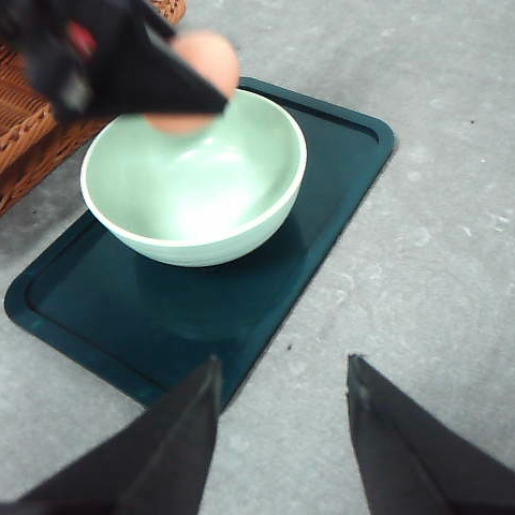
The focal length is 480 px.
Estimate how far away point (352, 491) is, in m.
0.241
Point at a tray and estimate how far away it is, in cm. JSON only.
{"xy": [294, 280], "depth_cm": 30.5}
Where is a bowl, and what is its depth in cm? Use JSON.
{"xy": [199, 182], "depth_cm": 33.8}
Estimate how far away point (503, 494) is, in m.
0.068
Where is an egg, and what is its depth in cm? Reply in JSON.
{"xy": [211, 58], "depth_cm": 24.3}
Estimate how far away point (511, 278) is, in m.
0.305
